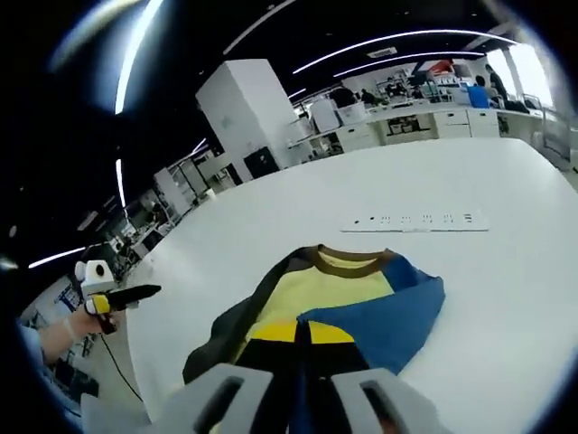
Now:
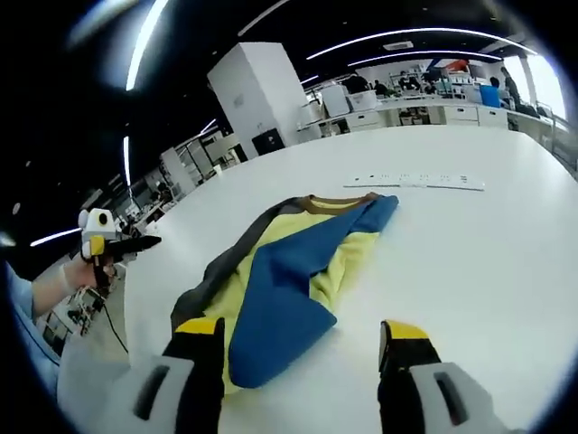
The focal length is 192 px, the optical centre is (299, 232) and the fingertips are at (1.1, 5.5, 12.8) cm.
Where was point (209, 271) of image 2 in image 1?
[218, 330]
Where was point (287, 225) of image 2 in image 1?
[296, 285]
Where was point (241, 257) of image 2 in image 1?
[251, 322]
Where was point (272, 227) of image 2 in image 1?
[280, 286]
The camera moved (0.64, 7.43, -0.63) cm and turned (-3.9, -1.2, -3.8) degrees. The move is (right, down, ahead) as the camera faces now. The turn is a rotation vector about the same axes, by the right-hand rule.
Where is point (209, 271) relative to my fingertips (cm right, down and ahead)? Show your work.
Match in image 1: (218, 330)
Lens distortion: too large to triangulate
Depth: about 30.5 cm
Right of the camera: about -15.6 cm
Down from the camera: about 6.9 cm
From the fingertips = (right, down, depth) - fingertips = (-15.6, 6.9, 30.5) - (1.1, 5.5, 12.8) = (-16.7, 1.4, 17.7) cm
Between the fingers? no
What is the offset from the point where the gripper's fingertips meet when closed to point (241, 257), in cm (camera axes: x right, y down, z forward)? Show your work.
Match in image 1: (251, 322)
Lens distortion: too large to triangulate
Depth: about 27.9 cm
Right of the camera: about -8.7 cm
Down from the camera: about 3.8 cm
From the fingertips = (right, down, depth) - fingertips = (-8.7, 3.8, 27.9) - (1.1, 5.5, 12.8) = (-9.8, -1.7, 15.1) cm
Between the fingers? no
